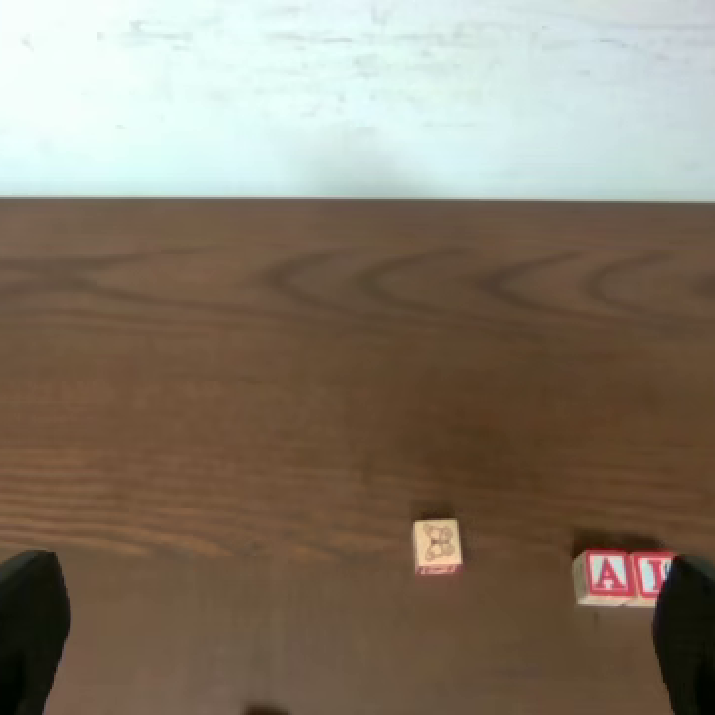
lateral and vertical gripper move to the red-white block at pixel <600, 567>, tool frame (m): 0.163 to the right / 0.243 down
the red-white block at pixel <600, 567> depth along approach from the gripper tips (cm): 25.5
